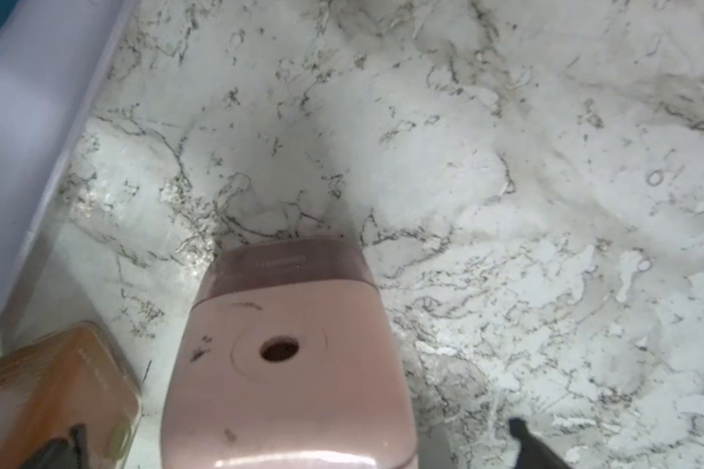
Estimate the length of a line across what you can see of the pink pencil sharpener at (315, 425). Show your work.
Actual size ≈ 5.1 cm
Edges: (161, 428), (412, 424)
Size in the image = √((412 − 161)² + (428 − 424)²) = 251 px
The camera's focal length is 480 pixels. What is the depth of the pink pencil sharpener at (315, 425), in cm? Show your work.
Depth = focal length × actual size ÷ size in the image = 480 × 5.1 ÷ 251 = 9.8 cm
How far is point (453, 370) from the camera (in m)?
0.185
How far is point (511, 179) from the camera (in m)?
0.160
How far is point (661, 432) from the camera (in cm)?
19.6
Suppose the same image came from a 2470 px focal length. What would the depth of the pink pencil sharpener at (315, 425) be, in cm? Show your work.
Depth = focal length × actual size ÷ size in the image = 2470 × 5.1 ÷ 251 = 50.2 cm
